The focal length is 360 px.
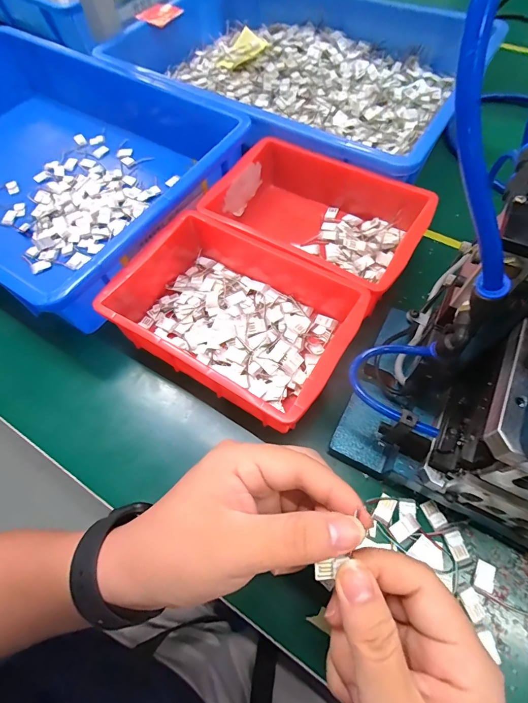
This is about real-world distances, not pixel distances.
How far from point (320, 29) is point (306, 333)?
455mm

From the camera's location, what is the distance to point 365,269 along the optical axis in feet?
1.184

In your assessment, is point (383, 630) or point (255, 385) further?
point (255, 385)

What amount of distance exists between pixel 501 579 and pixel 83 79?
2.401 ft

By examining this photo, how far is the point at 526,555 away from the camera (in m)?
0.257

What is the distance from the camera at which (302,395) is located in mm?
256

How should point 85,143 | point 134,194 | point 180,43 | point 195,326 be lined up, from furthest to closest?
point 180,43 > point 85,143 > point 134,194 > point 195,326

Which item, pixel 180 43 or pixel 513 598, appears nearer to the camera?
pixel 513 598

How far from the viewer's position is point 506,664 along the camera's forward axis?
0.755 ft

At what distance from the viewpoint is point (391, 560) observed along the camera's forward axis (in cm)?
18.3

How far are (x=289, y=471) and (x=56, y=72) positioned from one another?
2.065ft

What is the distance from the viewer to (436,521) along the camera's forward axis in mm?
265

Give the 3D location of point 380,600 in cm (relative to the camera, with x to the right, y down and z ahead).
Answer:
(5.5, 11.7, 17.0)

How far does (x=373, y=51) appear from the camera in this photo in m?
0.483

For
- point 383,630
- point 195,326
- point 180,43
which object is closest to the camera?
point 383,630

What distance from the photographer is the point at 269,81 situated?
488 millimetres

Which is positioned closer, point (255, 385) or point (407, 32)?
point (255, 385)

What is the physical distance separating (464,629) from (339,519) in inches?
2.78

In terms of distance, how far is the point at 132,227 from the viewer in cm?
31.1

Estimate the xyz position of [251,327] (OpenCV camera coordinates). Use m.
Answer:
(-0.012, -0.021, 0.325)

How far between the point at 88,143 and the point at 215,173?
8.93 inches

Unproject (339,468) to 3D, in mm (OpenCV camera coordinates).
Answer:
(60, 93, 287)

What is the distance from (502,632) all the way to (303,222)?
16.09 inches
